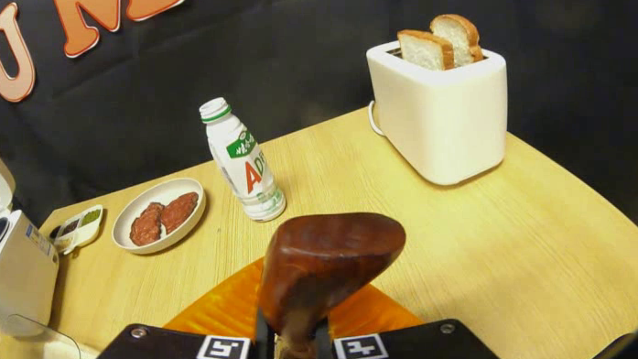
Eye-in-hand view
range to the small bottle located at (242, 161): 348 millimetres
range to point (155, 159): 706 millimetres
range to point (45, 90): 505 millimetres
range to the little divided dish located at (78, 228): 502 millimetres
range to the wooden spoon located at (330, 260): 70 millimetres
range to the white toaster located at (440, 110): 279 millimetres
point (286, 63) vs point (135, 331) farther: point (286, 63)
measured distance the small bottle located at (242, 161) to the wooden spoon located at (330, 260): 297 millimetres
